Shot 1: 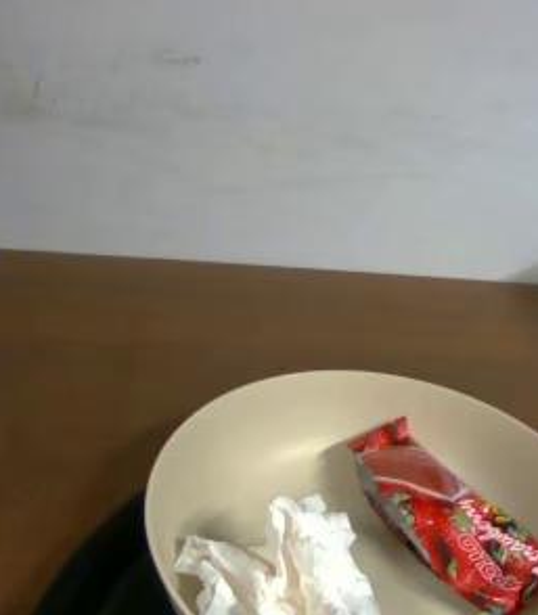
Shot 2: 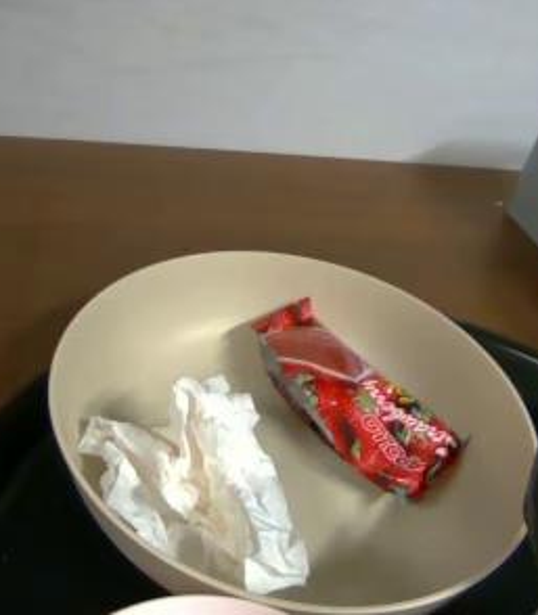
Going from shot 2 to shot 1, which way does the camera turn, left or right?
Left.
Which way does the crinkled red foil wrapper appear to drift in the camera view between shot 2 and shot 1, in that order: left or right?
Right.
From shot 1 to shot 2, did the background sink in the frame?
No.
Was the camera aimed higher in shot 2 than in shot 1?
No.
